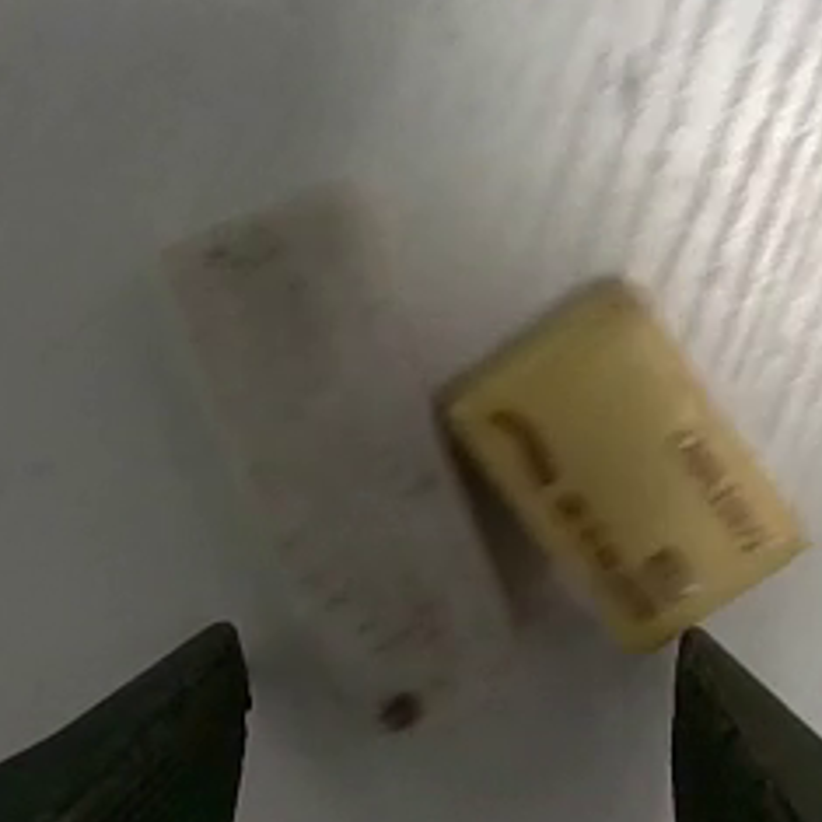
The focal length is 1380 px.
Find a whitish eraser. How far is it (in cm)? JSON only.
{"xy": [320, 400], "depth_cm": 13.2}
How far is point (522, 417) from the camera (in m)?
0.13
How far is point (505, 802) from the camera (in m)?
0.16
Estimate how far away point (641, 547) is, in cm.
13.6
